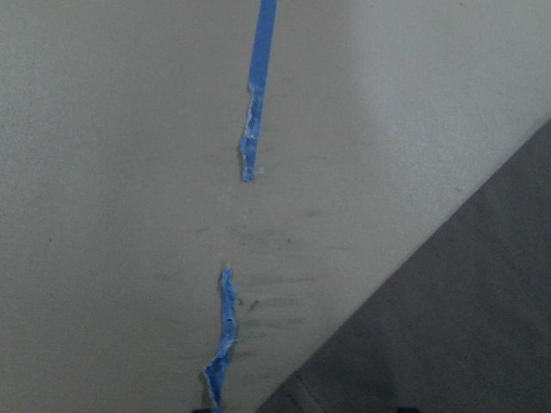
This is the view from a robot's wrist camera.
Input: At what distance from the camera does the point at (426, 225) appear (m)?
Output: 0.190 meters
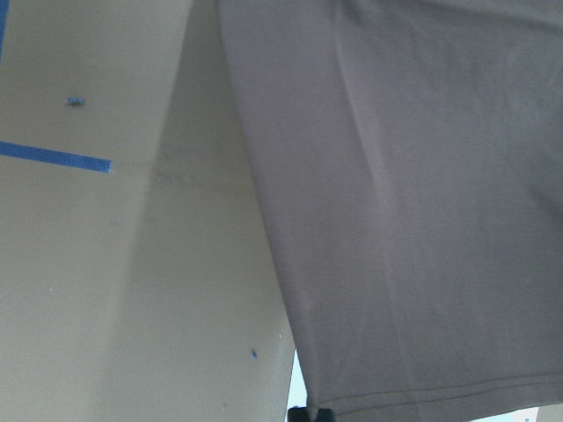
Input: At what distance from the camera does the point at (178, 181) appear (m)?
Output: 0.337 meters
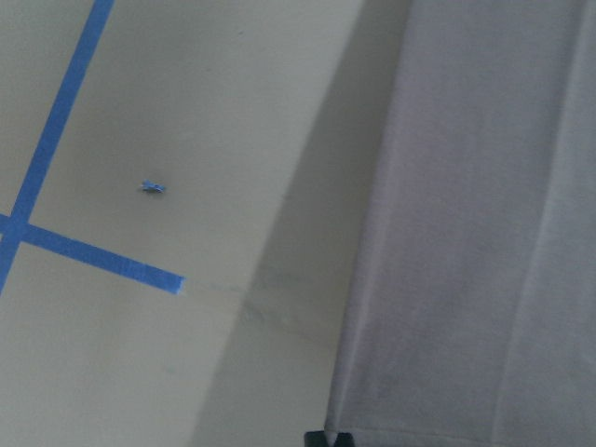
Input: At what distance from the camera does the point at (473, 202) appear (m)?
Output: 0.216 meters
